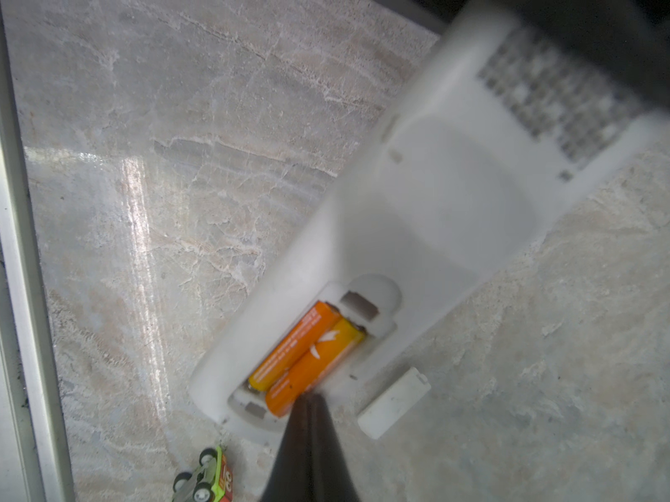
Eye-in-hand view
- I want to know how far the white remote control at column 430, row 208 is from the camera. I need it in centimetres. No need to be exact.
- around 7 cm
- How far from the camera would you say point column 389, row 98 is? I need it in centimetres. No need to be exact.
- around 21 cm
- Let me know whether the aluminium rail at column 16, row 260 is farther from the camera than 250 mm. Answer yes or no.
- no
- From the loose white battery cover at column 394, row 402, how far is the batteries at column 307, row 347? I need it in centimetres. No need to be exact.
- around 17 cm
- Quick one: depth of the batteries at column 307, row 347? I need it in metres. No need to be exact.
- around 0.08 m
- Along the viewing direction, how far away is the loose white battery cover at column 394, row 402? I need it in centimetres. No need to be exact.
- around 22 cm
